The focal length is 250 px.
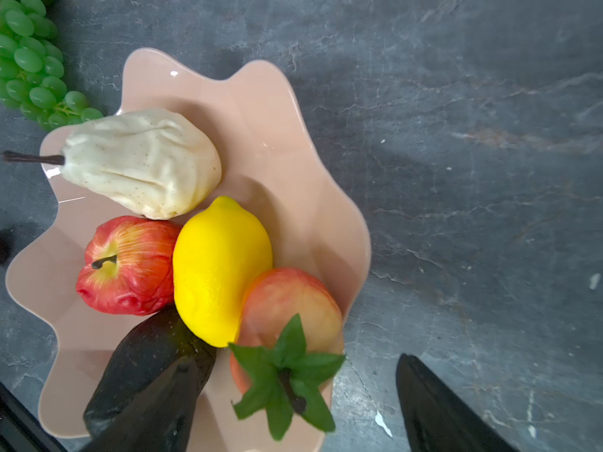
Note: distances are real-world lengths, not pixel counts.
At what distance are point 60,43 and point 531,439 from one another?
1.746 ft

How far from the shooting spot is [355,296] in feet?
0.403

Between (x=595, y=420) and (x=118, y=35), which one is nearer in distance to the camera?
(x=595, y=420)

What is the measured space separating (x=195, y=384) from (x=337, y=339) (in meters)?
0.056

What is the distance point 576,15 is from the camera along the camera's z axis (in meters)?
0.158

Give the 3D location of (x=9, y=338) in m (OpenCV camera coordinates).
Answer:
(-0.331, 0.119, 0.278)

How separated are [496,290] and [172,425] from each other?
0.183 metres

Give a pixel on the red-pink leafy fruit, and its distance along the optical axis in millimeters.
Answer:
(291, 301), 100 millimeters

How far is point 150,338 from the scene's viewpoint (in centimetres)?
14.7

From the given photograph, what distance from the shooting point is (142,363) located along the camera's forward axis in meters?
0.139

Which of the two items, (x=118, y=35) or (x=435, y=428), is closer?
(x=435, y=428)

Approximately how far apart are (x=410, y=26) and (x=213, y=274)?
0.208 m

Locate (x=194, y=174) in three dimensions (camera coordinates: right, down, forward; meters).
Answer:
(-0.064, -0.029, 0.151)

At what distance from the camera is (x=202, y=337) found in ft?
0.495

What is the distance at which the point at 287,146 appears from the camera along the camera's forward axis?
0.499 ft

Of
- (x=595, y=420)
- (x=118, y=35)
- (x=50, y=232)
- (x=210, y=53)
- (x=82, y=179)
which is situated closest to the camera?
(x=82, y=179)

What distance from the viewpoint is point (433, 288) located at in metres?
0.170

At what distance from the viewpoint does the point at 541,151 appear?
15.9cm
